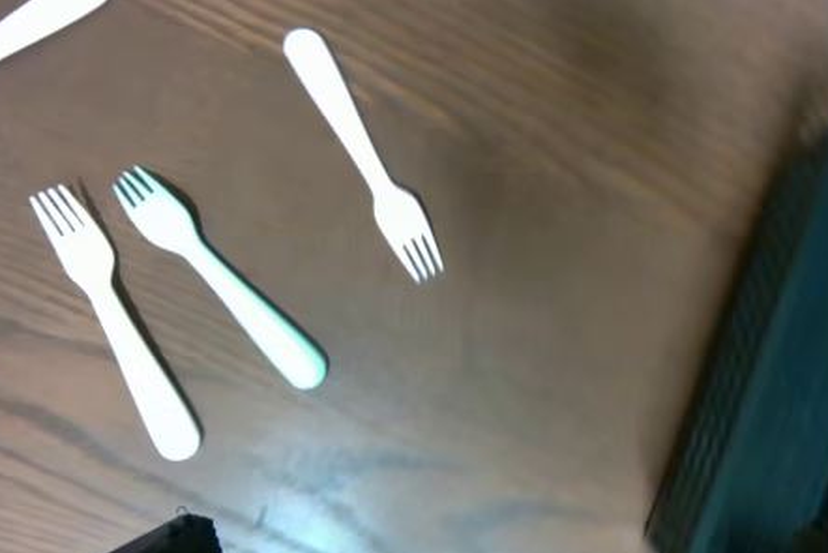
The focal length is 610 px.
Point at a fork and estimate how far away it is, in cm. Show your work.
Pixel: (77, 239)
Edges: (51, 188), (190, 456)
Size in the image = √((190 - 51)² + (456 - 188)²) = 302 px
True size ≈ 16.7 cm
Distance = focal length × true size / size in the image = 610 × 16.7 / 302 = 33.7 cm
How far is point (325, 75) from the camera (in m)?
0.35
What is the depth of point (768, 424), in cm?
37.8
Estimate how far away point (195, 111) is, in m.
0.34
